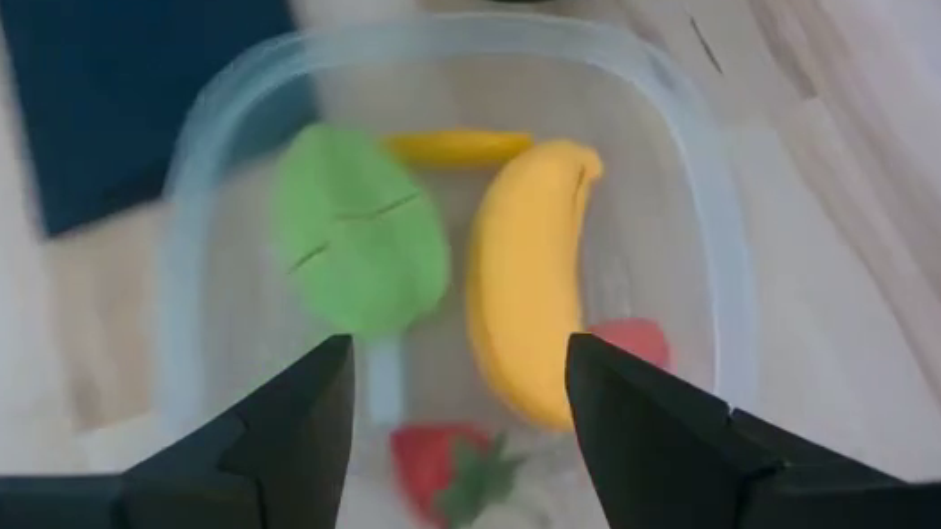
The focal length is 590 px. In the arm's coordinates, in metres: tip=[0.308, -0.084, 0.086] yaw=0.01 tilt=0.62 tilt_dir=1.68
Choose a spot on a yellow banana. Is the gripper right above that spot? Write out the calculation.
Yellow banana: at (531, 280)
Spot straight below the gripper: (457, 381)
Error right in the picture ~ 0.023 m
Error up in the picture ~ 0.029 m
Picture right, in the arm's axes = (cos(yaw), sin(yaw)) = (cos(0.01), sin(0.01)) = (1.000, 0.010)
Picture up, in the arm's axes = (-sin(yaw), cos(yaw)) = (-0.010, 1.000)
Move = error right * picture right + error up * picture up = 0.023 * (1.000, 0.010) + 0.029 * (-0.010, 1.000) = (0.023, 0.029) m
Target = tip + move = (0.308, -0.084) + (0.023, 0.029) = (0.331, -0.055) m
Distance to move = sqrt(0.023**2 + 0.029**2) = 0.037 m
Lined up (within 0.02 m)? 0.037 >= 0.02, so no
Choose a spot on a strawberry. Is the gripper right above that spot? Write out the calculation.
Strawberry: at (450, 470)
Spot straight below the gripper: (457, 381)
Error right in the picture ~ -0.002 m
Error up in the picture ~ -0.027 m
Picture right, in the arm's axes = (cos(yaw), sin(yaw)) = (cos(0.01), sin(0.01)) = (1.000, 0.010)
Picture up, in the arm's axes = (-sin(yaw), cos(yaw)) = (-0.010, 1.000)
Move = error right * picture right + error up * picture up = -0.002 * (1.000, 0.010) + (-0.027) * (-0.010, 1.000) = (-0.002, -0.027) m
Target = tip + move = (0.308, -0.084) + (-0.002, -0.027) = (0.306, -0.111) m
Distance to move = sqrt((-0.002)**2 + (-0.027)**2) = 0.027 m
Lined up (within 0.02 m)? 0.027 >= 0.02, so no
